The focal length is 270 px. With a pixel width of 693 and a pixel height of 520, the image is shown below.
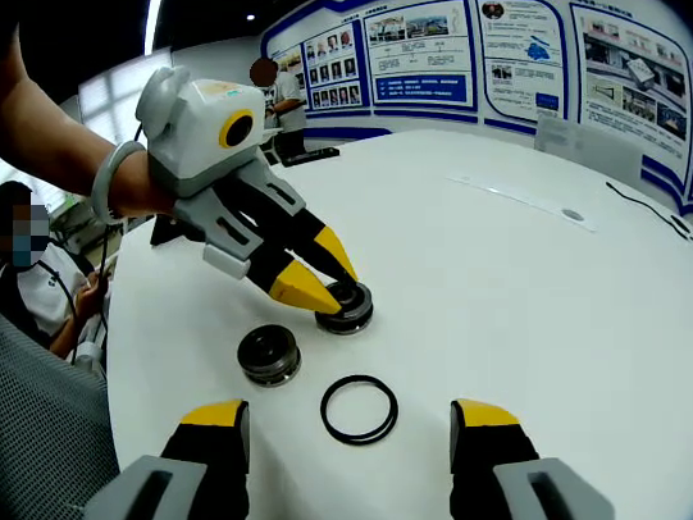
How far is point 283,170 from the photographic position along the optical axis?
0.626 metres

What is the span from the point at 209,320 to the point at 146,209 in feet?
0.373

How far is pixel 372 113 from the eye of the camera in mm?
2681

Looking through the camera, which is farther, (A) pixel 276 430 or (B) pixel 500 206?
(B) pixel 500 206

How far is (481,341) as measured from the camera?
17.0cm

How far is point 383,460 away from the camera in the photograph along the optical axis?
4.47 inches

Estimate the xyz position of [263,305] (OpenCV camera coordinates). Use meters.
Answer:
(-0.074, 0.040, 0.229)

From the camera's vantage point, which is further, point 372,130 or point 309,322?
point 372,130

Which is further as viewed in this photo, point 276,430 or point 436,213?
point 436,213

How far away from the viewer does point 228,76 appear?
3409 millimetres

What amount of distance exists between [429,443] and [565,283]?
20.7 cm

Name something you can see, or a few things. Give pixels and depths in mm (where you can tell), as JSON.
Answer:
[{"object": "rings", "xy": [359, 409]}, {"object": "free wheel", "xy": [269, 354], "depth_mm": 160}, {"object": "held wheel", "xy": [347, 308], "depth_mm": 190}]

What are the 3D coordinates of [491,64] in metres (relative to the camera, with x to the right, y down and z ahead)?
(1.096, -1.530, 1.456)

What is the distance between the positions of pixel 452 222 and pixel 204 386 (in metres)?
0.318

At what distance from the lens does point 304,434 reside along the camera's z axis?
0.428ft

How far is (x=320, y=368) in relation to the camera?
6.69 inches

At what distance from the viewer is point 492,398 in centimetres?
13.2

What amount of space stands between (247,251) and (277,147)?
7.417ft
